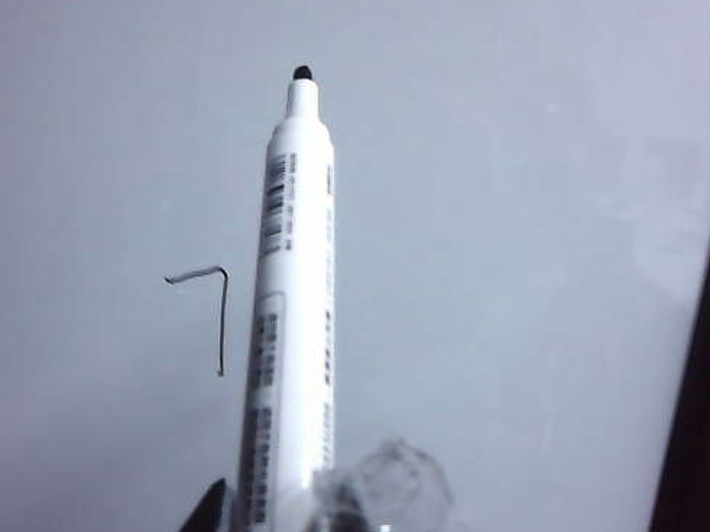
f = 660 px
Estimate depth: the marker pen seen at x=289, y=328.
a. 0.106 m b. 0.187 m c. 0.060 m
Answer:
a
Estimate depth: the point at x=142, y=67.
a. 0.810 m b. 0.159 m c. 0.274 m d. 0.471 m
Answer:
d
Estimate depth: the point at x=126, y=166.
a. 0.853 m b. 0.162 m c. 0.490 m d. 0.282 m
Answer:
c
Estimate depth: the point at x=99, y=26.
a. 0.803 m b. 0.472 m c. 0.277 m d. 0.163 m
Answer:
b
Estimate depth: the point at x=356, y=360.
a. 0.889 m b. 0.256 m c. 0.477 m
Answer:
c
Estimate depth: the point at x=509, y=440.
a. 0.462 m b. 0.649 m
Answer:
a
